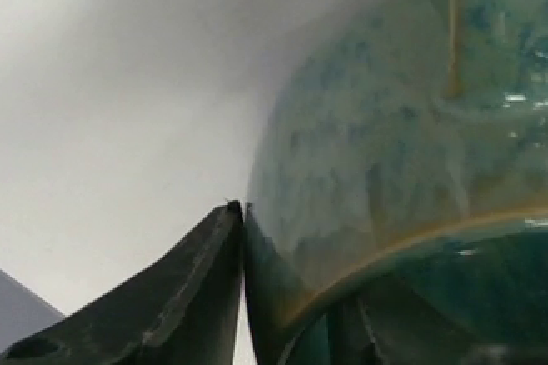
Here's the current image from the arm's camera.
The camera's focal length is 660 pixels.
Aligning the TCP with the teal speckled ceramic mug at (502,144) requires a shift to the right.
